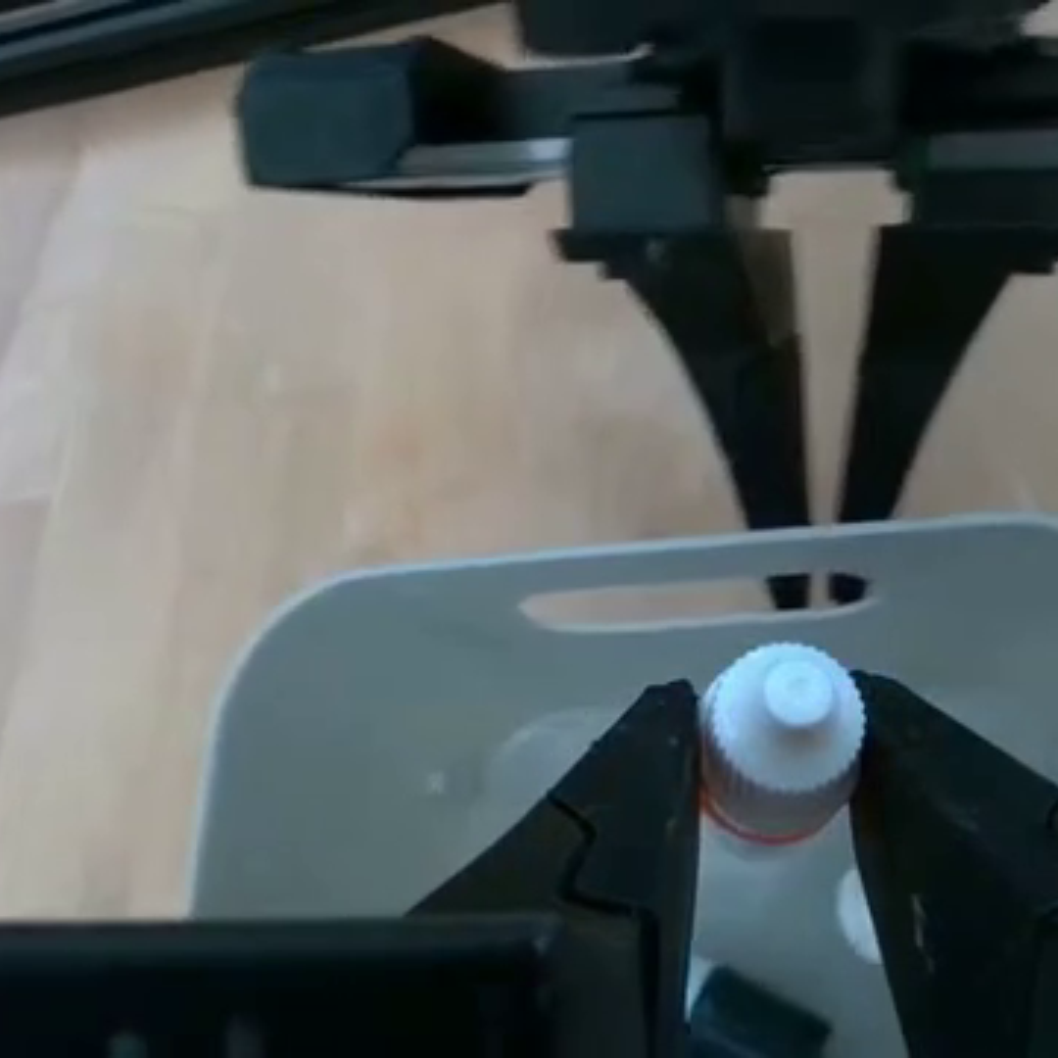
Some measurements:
Seen from the camera, the white cap @ 780,706 lies at a depth of 9 centimetres.
